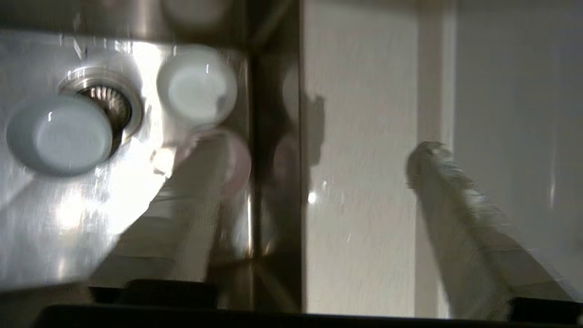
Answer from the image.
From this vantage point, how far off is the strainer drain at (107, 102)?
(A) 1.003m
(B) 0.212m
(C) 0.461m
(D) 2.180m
C

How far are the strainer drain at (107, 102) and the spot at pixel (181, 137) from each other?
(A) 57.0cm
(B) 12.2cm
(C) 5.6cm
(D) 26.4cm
B

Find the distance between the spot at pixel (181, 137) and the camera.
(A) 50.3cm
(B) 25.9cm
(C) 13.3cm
A

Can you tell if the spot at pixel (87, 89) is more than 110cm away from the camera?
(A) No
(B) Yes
A

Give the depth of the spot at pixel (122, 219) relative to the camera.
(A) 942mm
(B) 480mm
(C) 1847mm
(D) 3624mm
B

